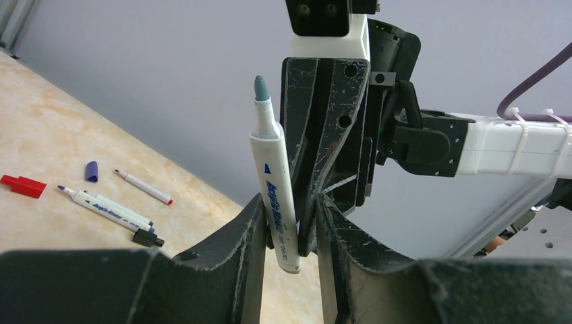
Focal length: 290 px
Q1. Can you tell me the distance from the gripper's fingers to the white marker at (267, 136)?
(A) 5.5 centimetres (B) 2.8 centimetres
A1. A

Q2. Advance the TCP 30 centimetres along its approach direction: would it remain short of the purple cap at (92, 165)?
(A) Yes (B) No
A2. B

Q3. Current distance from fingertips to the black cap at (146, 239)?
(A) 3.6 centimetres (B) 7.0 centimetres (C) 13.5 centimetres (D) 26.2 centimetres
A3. D

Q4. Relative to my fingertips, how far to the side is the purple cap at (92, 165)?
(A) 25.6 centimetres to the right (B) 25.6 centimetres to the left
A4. B

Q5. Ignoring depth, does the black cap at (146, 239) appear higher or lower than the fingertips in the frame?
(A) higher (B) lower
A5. B

